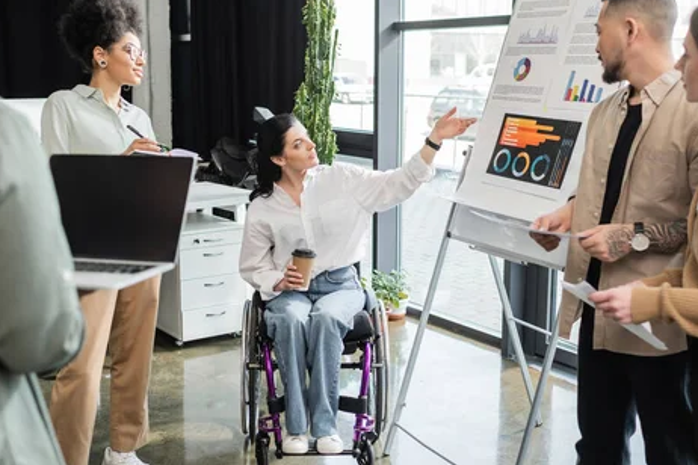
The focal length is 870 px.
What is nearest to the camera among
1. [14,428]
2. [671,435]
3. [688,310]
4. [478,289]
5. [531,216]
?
[14,428]

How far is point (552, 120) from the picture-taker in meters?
2.53

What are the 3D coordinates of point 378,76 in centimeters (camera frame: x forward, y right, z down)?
(445, 15, -81)

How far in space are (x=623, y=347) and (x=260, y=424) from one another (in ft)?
4.38

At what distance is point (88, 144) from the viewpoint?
8.39ft

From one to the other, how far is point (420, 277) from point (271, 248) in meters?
1.93

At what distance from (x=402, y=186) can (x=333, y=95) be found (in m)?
1.49

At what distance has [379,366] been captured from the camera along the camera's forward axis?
282 cm

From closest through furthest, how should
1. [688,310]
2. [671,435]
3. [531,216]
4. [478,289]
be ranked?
1. [688,310]
2. [671,435]
3. [531,216]
4. [478,289]

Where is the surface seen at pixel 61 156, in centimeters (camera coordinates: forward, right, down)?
(146, -49, -13)

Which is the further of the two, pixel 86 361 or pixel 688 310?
pixel 86 361

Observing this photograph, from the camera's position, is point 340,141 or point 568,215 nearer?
point 568,215

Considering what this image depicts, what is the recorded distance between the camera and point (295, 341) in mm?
2753

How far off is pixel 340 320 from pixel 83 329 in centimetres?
169

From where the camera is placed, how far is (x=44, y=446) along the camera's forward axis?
3.72 ft

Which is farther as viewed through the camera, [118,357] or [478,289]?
[478,289]

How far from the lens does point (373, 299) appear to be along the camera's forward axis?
2.93m

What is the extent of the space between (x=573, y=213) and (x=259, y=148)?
4.08ft

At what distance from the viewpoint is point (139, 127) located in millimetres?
2761

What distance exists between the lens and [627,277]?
1981mm

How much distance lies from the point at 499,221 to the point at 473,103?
1608mm

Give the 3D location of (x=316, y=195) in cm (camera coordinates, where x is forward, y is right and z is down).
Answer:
(295, -11, -13)

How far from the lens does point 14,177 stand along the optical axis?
3.18 ft
